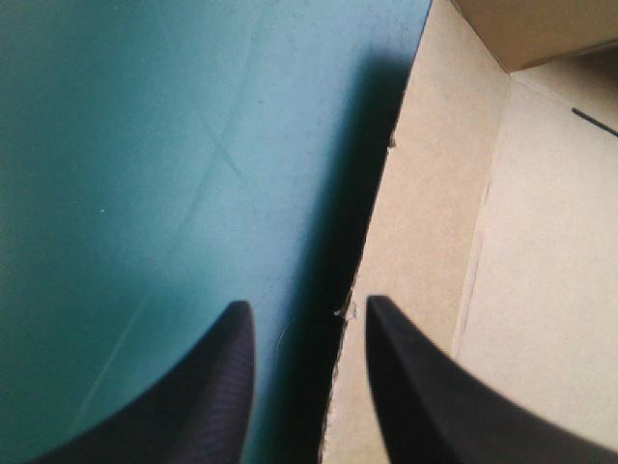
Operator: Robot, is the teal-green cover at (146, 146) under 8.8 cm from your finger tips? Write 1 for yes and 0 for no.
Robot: 0
